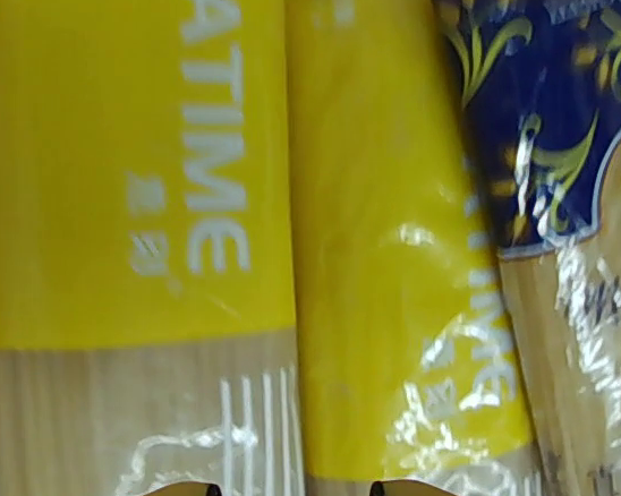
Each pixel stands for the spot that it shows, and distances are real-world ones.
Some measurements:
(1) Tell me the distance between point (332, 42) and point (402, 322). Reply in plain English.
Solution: A string stretched from point (332, 42) to point (402, 322) would measure 73 mm.
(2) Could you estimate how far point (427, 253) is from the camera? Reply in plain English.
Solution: The range from the camera to point (427, 253) is 192 mm.
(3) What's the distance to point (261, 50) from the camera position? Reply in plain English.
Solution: The distance from the camera to point (261, 50) is 181 mm.
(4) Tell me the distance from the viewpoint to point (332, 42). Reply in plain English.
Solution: The camera depth at point (332, 42) is 192 mm.
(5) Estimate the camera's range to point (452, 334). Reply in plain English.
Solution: Point (452, 334) appears at a camera distance of 196 mm.
